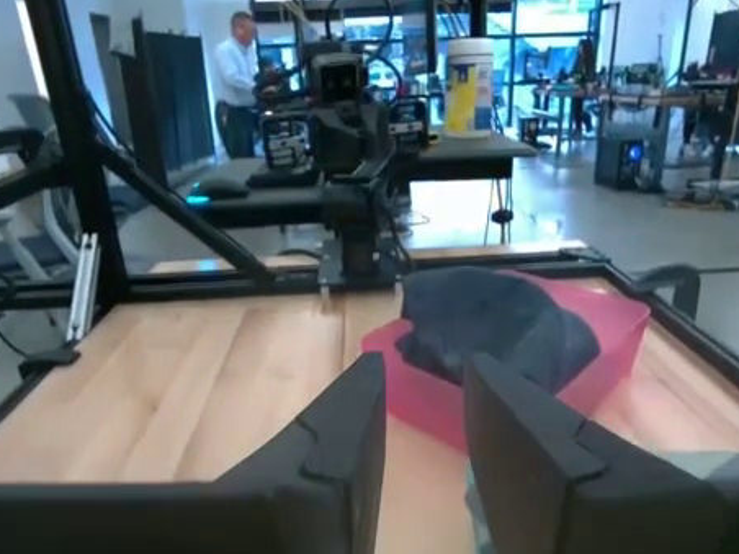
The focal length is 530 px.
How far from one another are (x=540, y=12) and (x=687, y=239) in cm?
258.4

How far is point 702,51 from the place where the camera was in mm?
4356

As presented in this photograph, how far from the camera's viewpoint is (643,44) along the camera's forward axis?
4.643 m

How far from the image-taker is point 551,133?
514.2 centimetres

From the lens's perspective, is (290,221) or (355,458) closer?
(355,458)

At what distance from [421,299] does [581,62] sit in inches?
197.07

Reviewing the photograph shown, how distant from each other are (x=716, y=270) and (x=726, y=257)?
0.769 feet

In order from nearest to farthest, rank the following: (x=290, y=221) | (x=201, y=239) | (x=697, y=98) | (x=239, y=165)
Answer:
(x=201, y=239) → (x=290, y=221) → (x=239, y=165) → (x=697, y=98)

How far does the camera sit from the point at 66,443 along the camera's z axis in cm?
48.1

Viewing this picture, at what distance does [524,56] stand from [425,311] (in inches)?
195.57

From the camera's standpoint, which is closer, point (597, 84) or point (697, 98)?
point (697, 98)

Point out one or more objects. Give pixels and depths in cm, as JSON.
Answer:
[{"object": "blue hat", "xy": [497, 322], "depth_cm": 49.8}]

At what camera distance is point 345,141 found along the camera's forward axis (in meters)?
0.556

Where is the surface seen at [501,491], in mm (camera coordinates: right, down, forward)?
(21, 34, 83)

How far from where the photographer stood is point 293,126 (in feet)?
1.910

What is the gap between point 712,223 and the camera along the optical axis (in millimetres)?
3571

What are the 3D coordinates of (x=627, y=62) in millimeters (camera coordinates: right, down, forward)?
(2336, -1941, 4744)

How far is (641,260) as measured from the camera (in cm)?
294.8
